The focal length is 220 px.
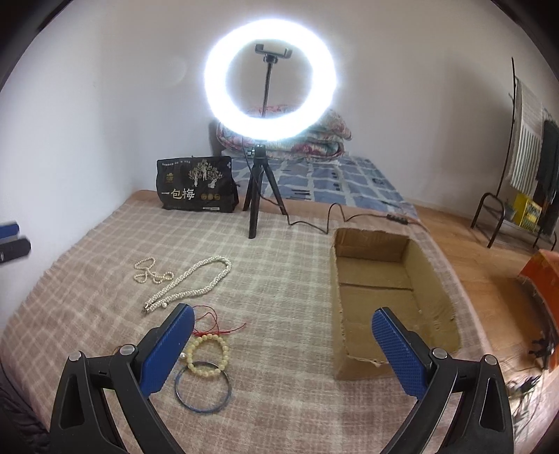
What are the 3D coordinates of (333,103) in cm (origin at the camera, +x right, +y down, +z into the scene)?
(38.4, -101.5, 130.8)

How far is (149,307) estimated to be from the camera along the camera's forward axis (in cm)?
27.9

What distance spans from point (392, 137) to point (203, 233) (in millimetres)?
1571

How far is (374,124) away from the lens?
1.325m

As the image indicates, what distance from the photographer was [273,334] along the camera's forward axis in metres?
0.269

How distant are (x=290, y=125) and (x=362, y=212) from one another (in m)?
0.338

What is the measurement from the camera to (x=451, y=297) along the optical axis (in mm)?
305

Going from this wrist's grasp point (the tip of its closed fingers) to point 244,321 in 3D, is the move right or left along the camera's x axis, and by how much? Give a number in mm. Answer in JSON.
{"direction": "left", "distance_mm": 52}

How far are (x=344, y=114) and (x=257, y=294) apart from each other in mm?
1525

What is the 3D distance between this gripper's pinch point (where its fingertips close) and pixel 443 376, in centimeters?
9.9

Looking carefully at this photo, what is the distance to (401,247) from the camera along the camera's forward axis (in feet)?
1.248

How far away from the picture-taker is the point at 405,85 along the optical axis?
1079 millimetres

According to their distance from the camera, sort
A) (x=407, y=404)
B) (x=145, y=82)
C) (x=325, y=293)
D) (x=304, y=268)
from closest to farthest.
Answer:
(x=407, y=404), (x=325, y=293), (x=304, y=268), (x=145, y=82)

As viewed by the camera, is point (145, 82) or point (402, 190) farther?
point (402, 190)

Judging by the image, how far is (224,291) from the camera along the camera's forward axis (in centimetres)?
32.9

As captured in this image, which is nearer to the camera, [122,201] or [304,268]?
[304,268]

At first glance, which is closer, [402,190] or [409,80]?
[409,80]

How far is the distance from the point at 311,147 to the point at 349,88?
0.696 meters

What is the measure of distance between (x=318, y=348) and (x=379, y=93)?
168.5 cm

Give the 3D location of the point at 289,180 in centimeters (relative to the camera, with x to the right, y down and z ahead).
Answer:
(3.4, -25.2, 85.0)

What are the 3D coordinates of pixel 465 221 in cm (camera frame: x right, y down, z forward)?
(169.8, -19.3, 142.9)

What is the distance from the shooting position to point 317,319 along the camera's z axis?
0.291m

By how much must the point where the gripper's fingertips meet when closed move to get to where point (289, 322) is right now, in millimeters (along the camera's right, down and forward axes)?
(11, 75, 157)

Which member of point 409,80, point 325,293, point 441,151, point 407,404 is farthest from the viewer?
point 441,151

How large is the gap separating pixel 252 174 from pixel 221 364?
37.3cm

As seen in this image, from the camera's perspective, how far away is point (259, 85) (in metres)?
1.289

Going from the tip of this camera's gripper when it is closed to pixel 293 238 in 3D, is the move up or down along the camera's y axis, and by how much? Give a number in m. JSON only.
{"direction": "up", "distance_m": 0.046}
